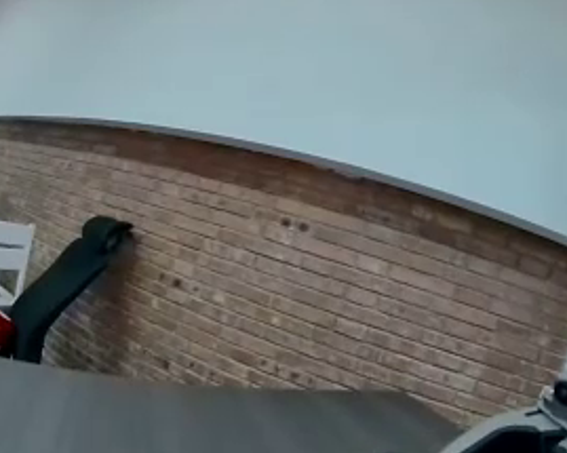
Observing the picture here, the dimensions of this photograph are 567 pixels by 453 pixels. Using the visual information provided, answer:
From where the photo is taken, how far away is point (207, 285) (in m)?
1.282

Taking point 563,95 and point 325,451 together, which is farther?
point 563,95

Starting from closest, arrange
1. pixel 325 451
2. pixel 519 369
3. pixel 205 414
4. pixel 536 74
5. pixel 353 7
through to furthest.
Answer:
1. pixel 325 451
2. pixel 205 414
3. pixel 519 369
4. pixel 536 74
5. pixel 353 7

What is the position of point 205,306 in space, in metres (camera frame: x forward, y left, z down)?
(1.269, 0.315, 0.306)

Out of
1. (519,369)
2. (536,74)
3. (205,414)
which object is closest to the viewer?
(205,414)

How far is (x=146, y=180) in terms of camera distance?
1510 mm

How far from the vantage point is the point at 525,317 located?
0.821 meters

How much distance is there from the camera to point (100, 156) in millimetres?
1683

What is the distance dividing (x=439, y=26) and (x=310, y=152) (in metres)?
0.670

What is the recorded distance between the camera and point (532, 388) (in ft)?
2.475

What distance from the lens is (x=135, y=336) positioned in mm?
1386

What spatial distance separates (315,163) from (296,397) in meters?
0.776

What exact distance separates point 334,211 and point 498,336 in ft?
2.387

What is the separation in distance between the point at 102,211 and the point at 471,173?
63.81 inches

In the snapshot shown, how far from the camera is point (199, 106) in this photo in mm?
1303

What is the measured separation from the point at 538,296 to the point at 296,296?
0.862 m

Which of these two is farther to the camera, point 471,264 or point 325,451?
point 471,264

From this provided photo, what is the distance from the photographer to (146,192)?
4.907 feet

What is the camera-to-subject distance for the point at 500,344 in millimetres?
836

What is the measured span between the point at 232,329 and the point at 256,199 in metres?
0.504

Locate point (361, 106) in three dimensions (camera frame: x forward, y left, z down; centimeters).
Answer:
(104.8, -24.1, -40.8)

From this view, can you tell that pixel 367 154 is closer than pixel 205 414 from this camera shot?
No

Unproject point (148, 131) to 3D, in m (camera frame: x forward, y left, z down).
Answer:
(1.569, 0.644, -0.455)
